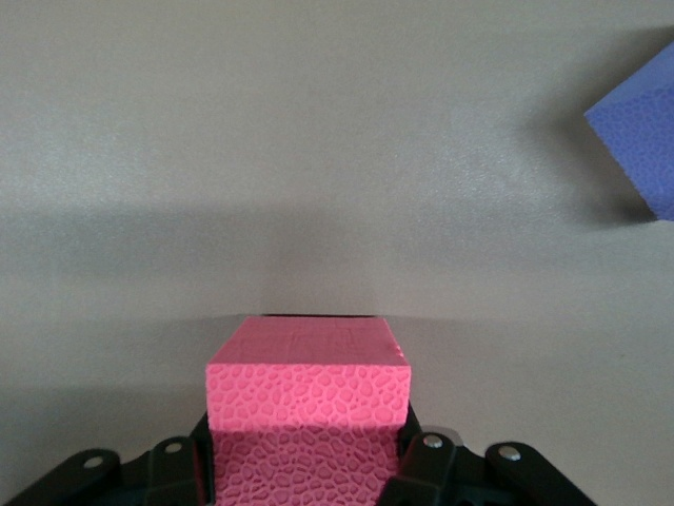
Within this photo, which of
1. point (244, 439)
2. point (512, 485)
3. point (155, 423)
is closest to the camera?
point (512, 485)

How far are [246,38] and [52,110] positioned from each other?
9.1 cm

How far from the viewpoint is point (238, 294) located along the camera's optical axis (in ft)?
0.609

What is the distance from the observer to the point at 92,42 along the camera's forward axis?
6.79 inches

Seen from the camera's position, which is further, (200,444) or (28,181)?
(28,181)

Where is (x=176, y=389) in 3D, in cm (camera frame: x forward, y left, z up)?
(19.0, 7.7, -6.3)

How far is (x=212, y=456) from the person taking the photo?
0.122 m

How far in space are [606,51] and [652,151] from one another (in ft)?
0.160

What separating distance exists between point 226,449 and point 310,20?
16.6cm

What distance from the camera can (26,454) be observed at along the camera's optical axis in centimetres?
19.5

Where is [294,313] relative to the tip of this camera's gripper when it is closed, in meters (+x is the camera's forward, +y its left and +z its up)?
(0.023, 0.010, 0.033)

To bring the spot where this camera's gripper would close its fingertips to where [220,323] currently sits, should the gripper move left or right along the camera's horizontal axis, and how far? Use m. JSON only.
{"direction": "left", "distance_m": 0.044}

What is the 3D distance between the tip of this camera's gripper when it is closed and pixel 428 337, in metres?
0.061

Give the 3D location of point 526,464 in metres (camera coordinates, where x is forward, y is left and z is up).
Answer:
(0.101, -0.047, -0.052)

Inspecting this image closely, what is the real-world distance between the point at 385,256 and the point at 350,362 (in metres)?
0.073

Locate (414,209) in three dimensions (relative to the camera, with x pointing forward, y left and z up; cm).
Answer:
(18.1, -3.3, 2.0)

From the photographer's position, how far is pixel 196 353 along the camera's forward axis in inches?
7.42

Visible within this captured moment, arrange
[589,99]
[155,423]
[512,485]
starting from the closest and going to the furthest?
[512,485] < [589,99] < [155,423]

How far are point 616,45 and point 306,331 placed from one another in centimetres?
17.2

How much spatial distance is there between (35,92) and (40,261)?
0.244 ft

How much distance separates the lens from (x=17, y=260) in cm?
18.4

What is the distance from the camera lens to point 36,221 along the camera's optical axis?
0.182m

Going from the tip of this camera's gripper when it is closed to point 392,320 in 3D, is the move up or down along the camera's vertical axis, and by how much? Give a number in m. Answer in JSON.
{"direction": "up", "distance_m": 0.029}

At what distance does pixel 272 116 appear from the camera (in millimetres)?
176

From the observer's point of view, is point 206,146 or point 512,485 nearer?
point 512,485

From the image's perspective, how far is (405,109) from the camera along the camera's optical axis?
0.176 m
